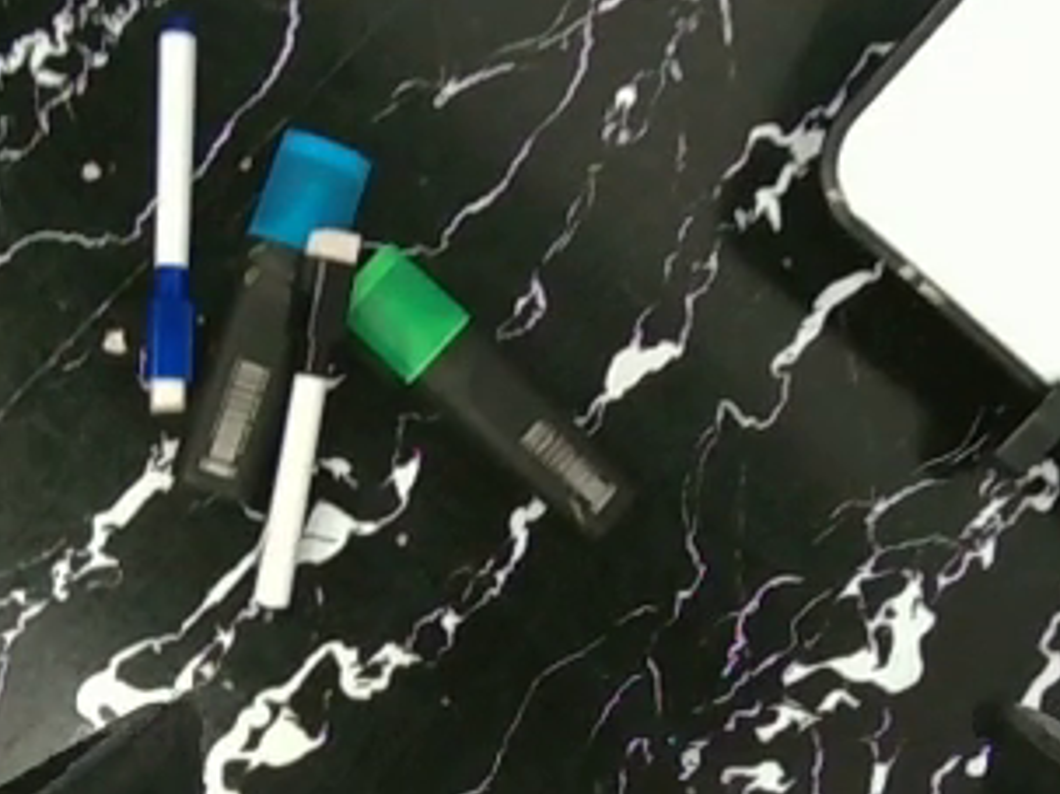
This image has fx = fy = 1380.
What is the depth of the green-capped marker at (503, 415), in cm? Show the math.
Physical size ≈ 10.3 cm
Edges: (361, 273), (610, 523)
Apparent size = √((610 - 361)² + (523 - 273)²) = 353 px
Depth = focal length · physical size / apparent size = 1380 · 10.3 / 353 = 40.3 cm
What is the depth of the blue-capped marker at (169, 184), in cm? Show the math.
Physical size ≈ 11.2 cm
Edges: (169, 22), (169, 414)
Apparent size = 414 - 22 = 392 px
Depth = focal length · physical size / apparent size = 1380 · 11.2 / 392 = 39.4 cm
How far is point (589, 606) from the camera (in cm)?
42.6
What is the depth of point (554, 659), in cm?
42.4
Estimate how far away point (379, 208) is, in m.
0.411
